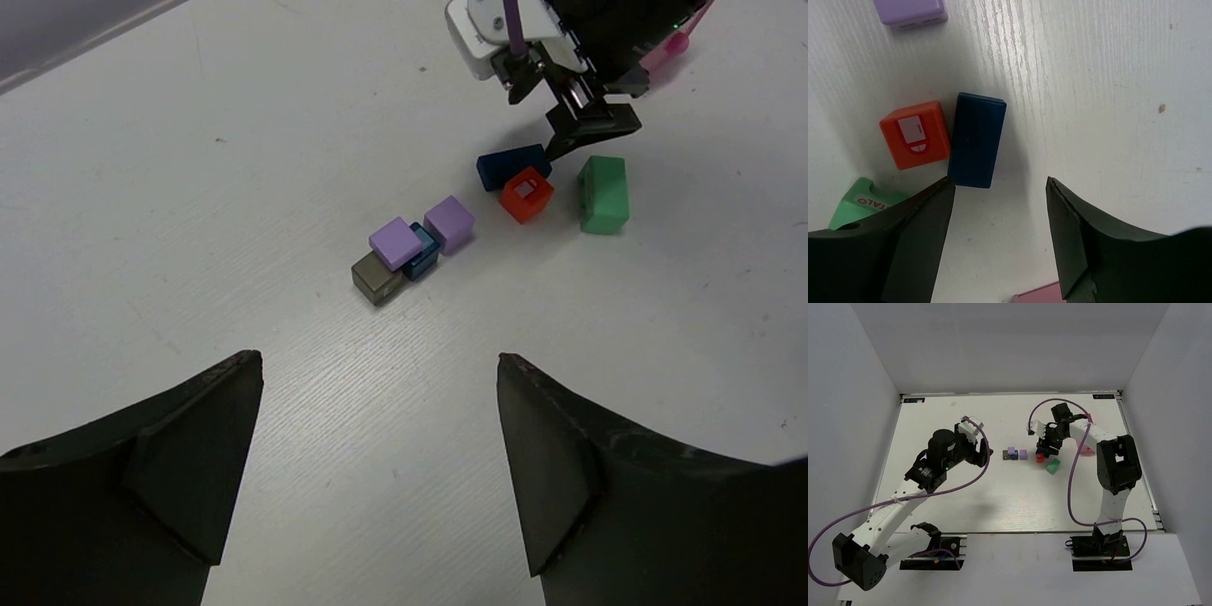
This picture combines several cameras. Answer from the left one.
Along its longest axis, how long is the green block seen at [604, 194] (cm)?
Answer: 6.8
